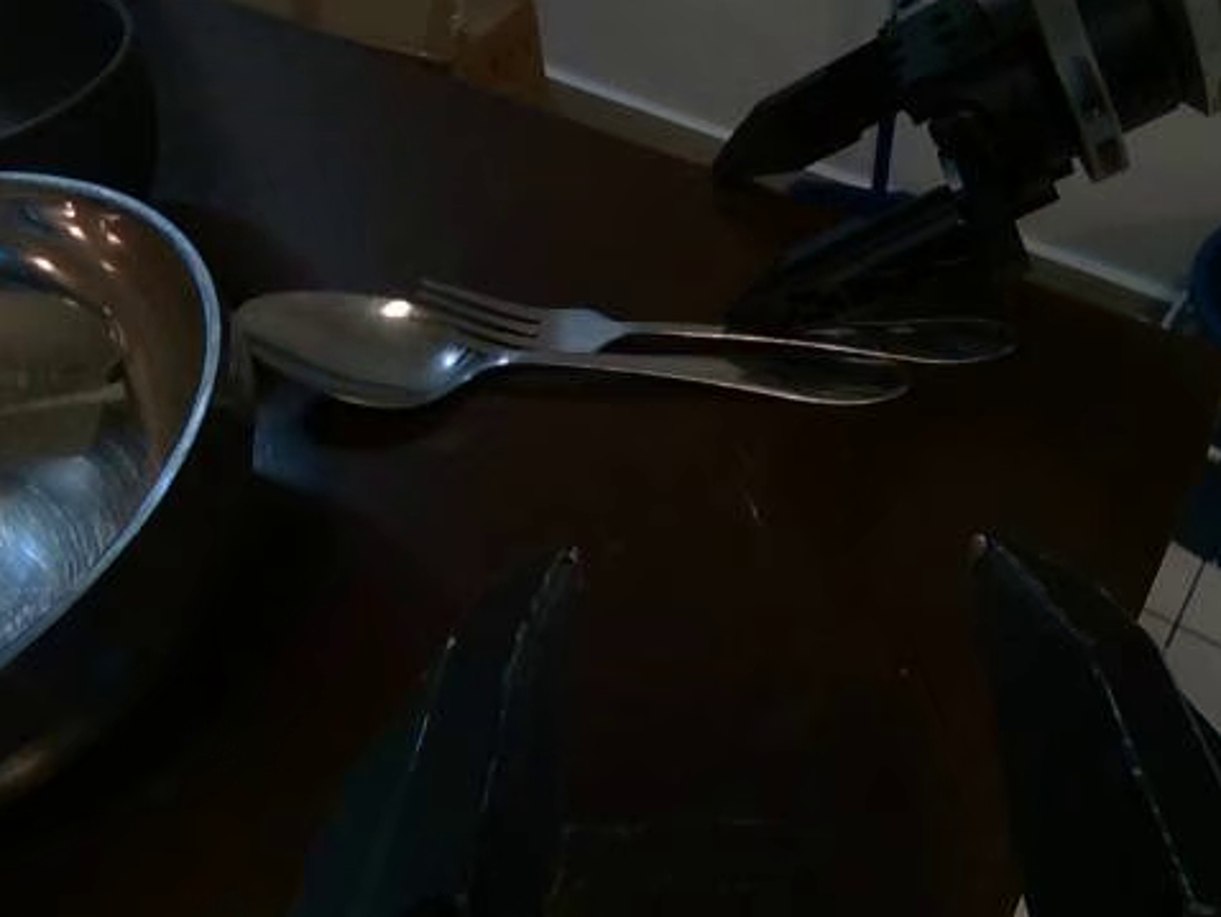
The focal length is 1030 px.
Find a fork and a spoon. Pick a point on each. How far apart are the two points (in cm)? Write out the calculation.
Fork: pixel (578, 330), depth ≈ 30.6 cm
Spoon: pixel (356, 353), depth ≈ 28.4 cm
Gap across the image ≈ 6.0 cm
Depth gap = 30.6 - 28.4 = 2.2 cm
Total distance = √(gap across the image² + depth gap²) = √(6.0² + 2.2²) = 6.4 cm
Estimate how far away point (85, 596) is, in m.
0.173
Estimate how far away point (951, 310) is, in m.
0.303
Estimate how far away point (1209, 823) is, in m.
0.070
